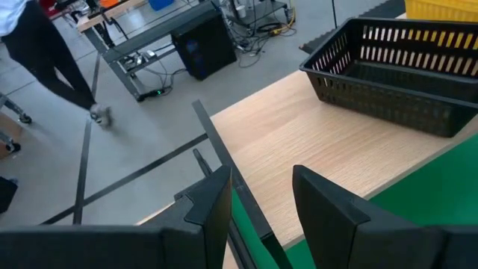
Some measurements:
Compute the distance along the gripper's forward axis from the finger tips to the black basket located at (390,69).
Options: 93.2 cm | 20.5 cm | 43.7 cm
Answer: 20.5 cm
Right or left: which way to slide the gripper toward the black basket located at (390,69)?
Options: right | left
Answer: right
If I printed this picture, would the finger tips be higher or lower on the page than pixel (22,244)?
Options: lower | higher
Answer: higher
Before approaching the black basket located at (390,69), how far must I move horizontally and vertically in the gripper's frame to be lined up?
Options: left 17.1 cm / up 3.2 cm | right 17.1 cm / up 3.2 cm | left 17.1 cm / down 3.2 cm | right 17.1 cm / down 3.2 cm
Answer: right 17.1 cm / up 3.2 cm
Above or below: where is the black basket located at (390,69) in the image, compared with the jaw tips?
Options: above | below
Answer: above
